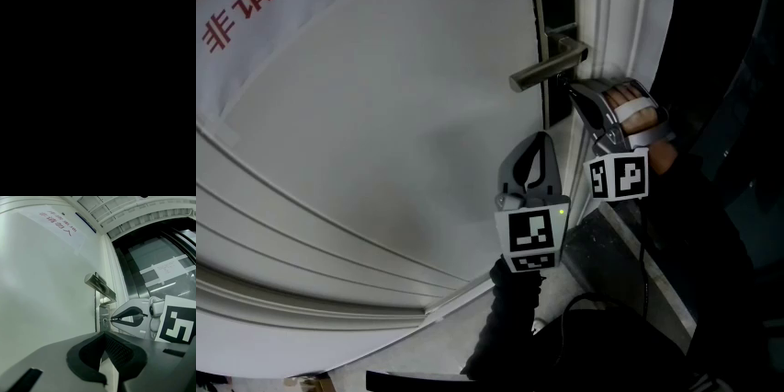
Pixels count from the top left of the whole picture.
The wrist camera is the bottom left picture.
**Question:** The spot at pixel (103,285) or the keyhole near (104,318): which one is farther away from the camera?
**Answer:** The keyhole near (104,318)

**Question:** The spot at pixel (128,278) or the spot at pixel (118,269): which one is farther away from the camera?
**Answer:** The spot at pixel (128,278)

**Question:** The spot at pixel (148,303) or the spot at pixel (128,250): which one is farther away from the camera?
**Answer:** The spot at pixel (128,250)

